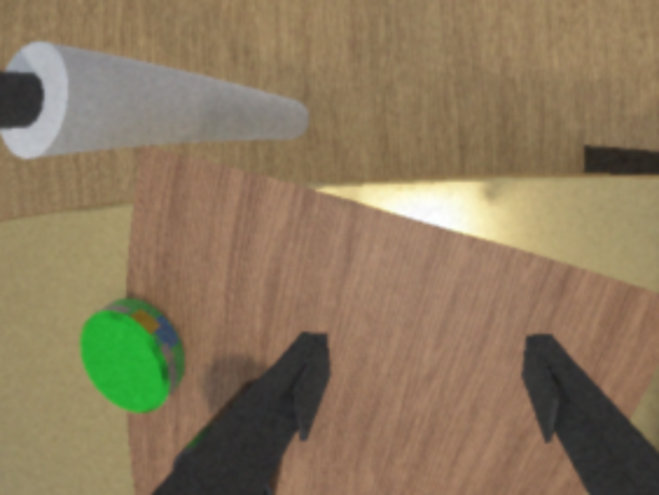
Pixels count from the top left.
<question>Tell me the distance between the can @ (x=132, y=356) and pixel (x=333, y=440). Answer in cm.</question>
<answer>16.4 cm</answer>
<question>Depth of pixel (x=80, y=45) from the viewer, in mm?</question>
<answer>1090 mm</answer>
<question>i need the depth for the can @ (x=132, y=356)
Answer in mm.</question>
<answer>306 mm</answer>
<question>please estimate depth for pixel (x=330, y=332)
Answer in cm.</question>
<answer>30.9 cm</answer>
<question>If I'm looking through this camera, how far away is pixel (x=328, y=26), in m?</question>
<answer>0.964 m</answer>
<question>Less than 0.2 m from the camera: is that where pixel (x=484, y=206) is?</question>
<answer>no</answer>
